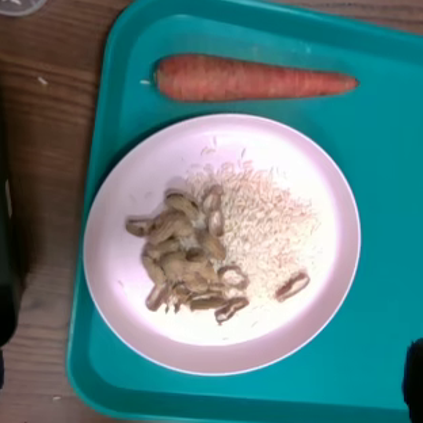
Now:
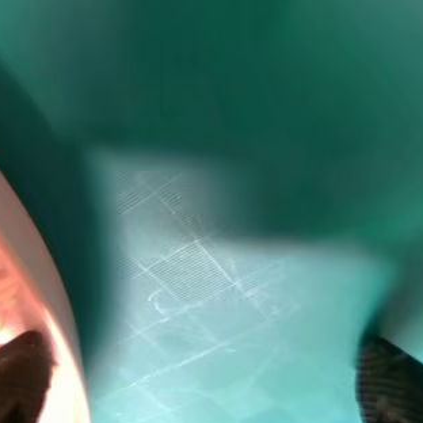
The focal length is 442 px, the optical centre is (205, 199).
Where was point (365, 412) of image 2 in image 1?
on the gripper
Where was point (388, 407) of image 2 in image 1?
on the gripper
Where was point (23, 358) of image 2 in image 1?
on the gripper
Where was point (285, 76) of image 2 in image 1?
[395, 175]
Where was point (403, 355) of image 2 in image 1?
on the gripper
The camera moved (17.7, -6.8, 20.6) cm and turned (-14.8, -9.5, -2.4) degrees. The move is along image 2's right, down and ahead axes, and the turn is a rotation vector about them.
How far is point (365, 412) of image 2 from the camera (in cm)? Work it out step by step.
Match in image 1: it moves with the camera, so can't triangulate
Depth ≈ 9.4 cm
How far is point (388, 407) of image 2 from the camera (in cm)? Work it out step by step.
Match in image 1: it moves with the camera, so can't triangulate
Depth ≈ 8.2 cm
